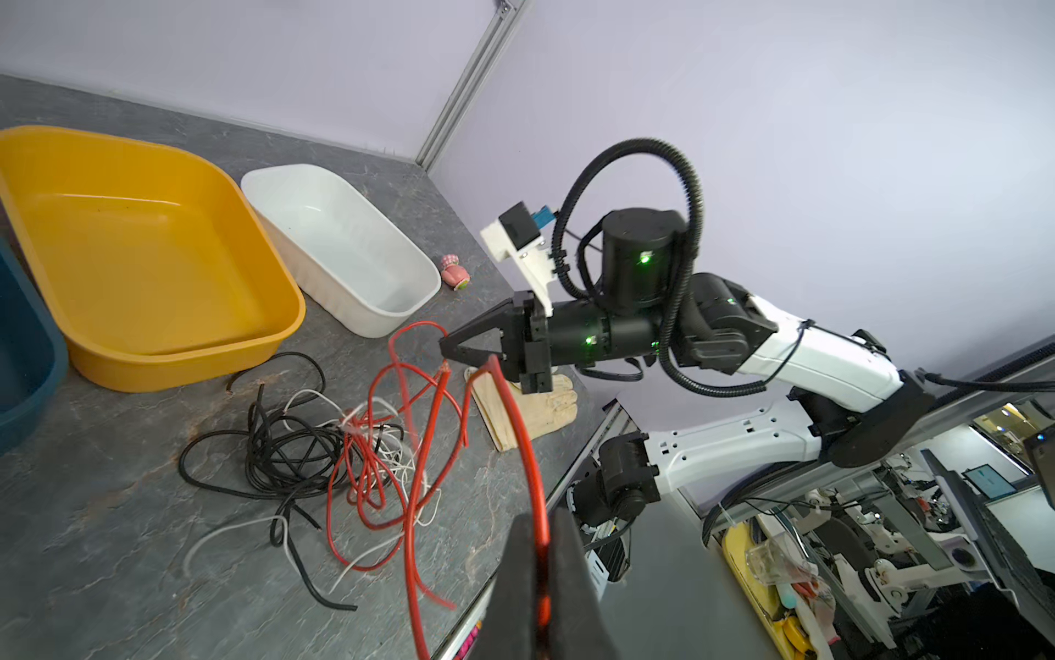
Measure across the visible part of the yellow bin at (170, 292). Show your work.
True size ≈ 24.5 cm
Opposite edges: (99, 134), (209, 378)
Apparent size = √((209 − 99)² + (378 − 134)²) = 268 px
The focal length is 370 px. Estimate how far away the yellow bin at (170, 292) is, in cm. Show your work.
Depth = focal length × true size / apparent size = 370 × 24.5 / 268 = 33.8 cm
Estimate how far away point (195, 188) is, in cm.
41.9
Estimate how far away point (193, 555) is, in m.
0.276
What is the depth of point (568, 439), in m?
0.651
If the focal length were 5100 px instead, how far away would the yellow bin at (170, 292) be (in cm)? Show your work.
Depth = focal length × true size / apparent size = 5100 × 24.5 / 268 = 466.2 cm
